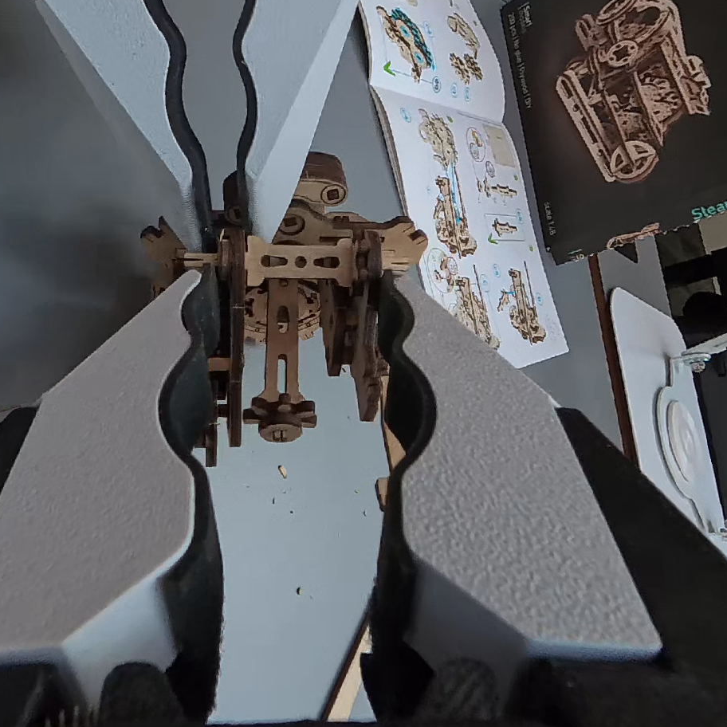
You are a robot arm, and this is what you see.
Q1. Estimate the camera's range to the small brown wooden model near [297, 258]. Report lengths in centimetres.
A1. ~15.0 cm

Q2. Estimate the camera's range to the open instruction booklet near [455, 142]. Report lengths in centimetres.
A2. ~35.5 cm

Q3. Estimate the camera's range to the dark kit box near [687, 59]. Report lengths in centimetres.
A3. ~37.4 cm

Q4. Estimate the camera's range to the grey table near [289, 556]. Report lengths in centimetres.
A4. ~21.2 cm

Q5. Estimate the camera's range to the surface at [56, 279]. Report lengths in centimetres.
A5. ~16.8 cm

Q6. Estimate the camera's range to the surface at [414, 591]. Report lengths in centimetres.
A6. ~7.3 cm

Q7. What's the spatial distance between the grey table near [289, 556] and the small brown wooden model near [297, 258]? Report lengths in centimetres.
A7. ~10.8 cm

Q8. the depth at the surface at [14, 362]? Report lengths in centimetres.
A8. ~15.5 cm

